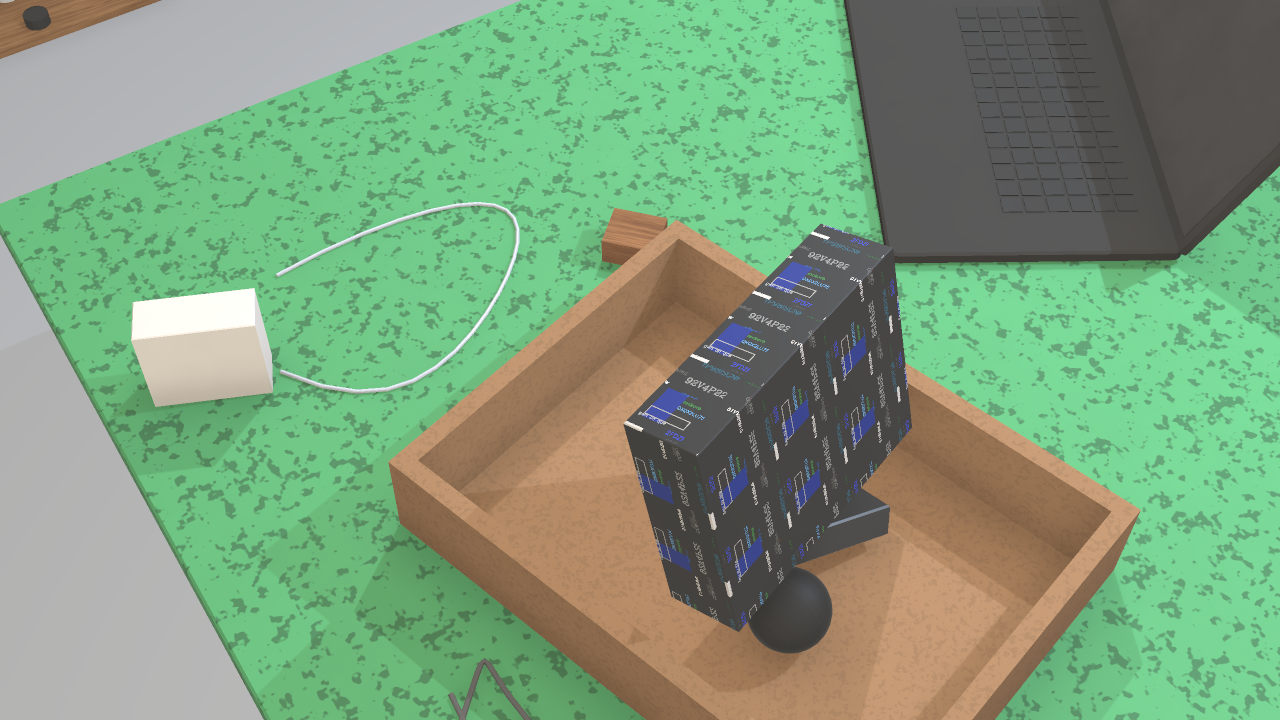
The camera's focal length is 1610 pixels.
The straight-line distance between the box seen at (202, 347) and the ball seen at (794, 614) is 46.5 cm.
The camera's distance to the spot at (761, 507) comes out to 98.8 cm.
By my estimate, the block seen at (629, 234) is 128.6 cm from the camera.
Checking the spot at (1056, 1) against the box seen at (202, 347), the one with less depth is the box seen at (202, 347).
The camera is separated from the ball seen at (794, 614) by 103.5 cm.
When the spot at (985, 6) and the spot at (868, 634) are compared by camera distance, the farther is the spot at (985, 6).
